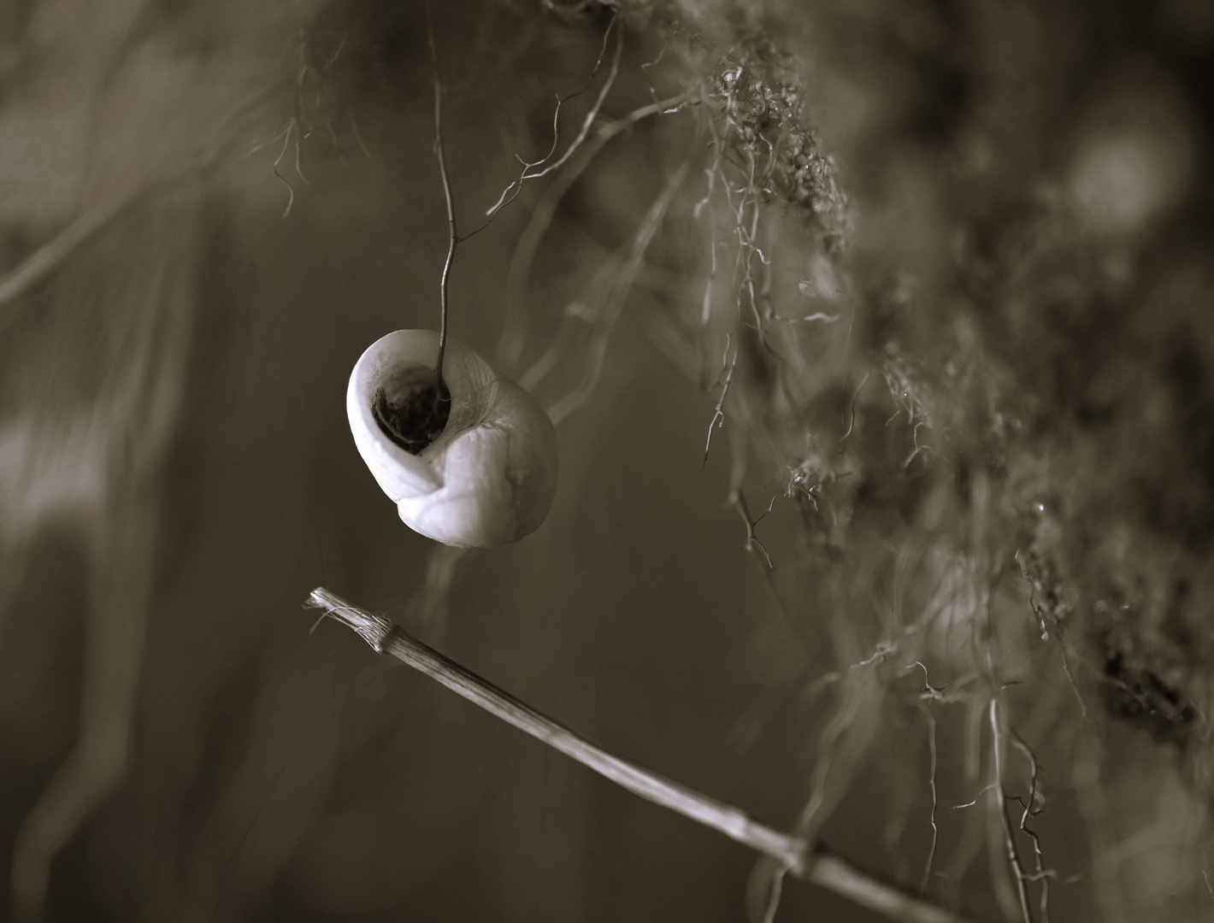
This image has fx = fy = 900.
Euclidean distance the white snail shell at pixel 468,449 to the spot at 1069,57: 4.6cm
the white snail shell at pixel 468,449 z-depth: 6.8cm
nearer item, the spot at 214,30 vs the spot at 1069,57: The spot at 1069,57
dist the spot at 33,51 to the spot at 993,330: 9.0cm
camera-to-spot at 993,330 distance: 6.1cm
